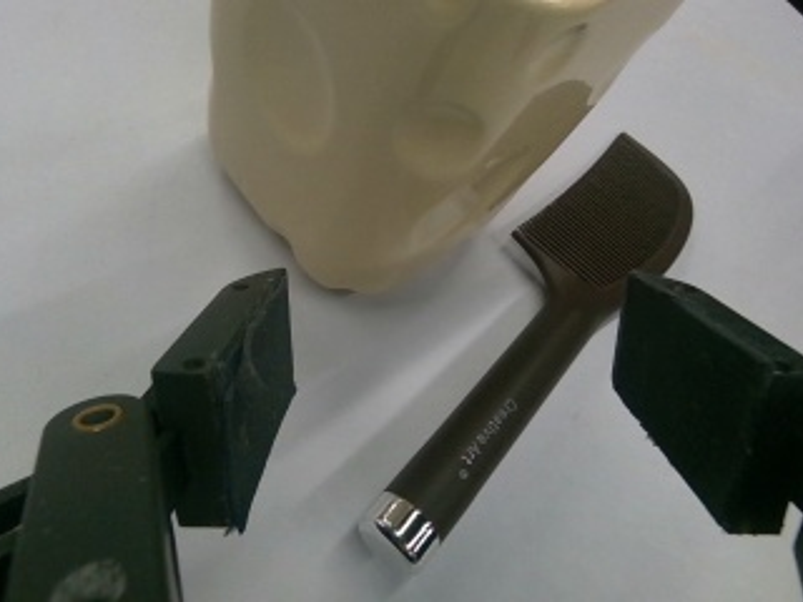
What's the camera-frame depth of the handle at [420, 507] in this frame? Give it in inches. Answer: 5.1 inches
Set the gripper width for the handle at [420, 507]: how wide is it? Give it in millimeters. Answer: 18 millimeters
